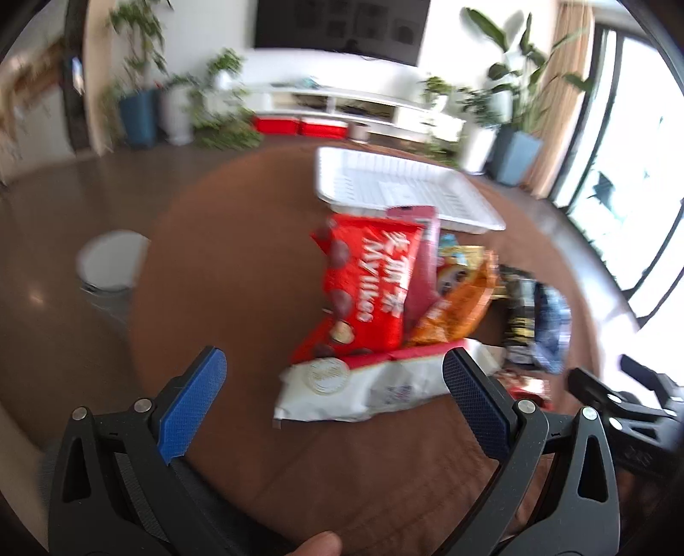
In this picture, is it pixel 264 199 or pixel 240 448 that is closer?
pixel 240 448

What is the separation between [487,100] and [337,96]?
1208 millimetres

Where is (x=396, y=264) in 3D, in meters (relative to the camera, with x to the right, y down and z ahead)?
(0.040, -0.006, 0.165)

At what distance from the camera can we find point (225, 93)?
4.881 feet

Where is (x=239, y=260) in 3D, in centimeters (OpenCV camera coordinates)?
(-9.5, -1.3, 25.3)

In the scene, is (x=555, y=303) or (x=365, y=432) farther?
(x=555, y=303)

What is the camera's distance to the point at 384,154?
0.52 metres

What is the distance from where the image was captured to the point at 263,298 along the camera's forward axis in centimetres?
22.6

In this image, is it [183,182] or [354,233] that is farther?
[183,182]

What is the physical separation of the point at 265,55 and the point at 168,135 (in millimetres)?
1032

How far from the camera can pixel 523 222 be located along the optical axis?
432 mm

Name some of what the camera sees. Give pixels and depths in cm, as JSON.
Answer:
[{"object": "round desk", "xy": [222, 273], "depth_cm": 23.9}, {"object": "white packet", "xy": [363, 385], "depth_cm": 15.0}]

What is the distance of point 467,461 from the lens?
0.467 feet

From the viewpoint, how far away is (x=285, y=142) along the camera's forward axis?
174.1 cm

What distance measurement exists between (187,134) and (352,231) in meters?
2.24

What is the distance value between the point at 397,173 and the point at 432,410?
39.9cm

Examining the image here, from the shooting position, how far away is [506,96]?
4.873ft

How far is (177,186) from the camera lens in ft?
4.09
